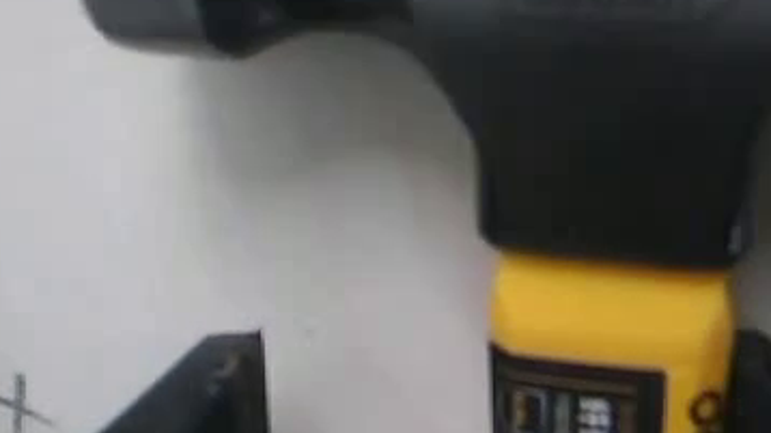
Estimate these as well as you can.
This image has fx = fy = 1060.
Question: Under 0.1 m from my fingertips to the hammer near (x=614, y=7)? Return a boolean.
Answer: True

